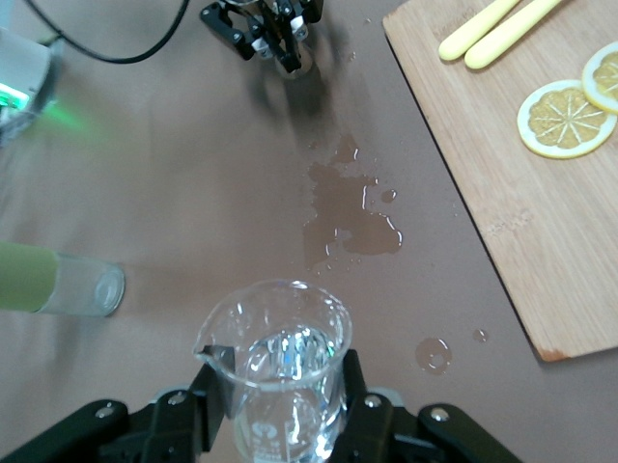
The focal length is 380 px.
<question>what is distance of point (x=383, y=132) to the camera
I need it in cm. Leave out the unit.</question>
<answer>35</answer>
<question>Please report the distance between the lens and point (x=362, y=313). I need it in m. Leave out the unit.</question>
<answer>0.32</answer>
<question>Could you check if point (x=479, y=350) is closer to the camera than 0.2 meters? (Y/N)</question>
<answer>N.</answer>
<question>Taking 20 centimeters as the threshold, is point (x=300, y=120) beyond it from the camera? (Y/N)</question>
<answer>Y.</answer>
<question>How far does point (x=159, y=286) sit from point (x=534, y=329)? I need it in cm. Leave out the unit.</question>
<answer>38</answer>
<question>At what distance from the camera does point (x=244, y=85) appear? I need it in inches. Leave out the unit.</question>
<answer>18</answer>
